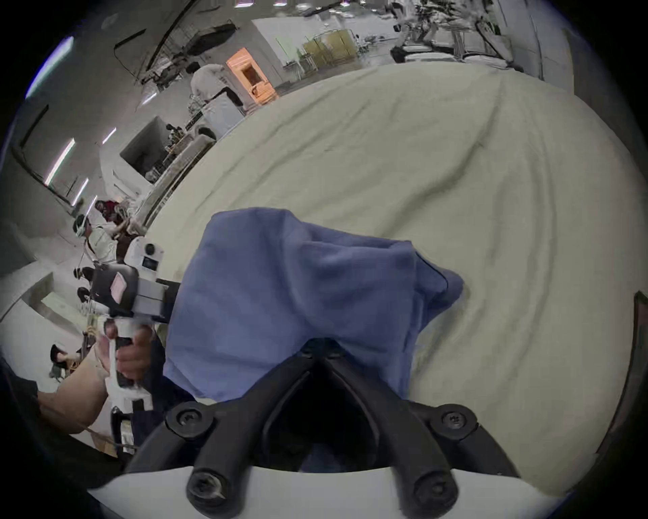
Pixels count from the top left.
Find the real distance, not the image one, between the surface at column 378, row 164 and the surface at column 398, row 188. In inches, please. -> 1.9 inches
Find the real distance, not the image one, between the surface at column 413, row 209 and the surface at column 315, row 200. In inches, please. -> 4.0 inches
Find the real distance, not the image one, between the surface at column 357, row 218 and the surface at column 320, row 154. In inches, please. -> 5.6 inches
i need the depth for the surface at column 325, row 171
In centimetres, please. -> 21.7 centimetres
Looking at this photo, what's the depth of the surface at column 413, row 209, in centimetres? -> 14.3 centimetres
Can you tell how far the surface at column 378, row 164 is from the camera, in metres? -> 0.186 metres
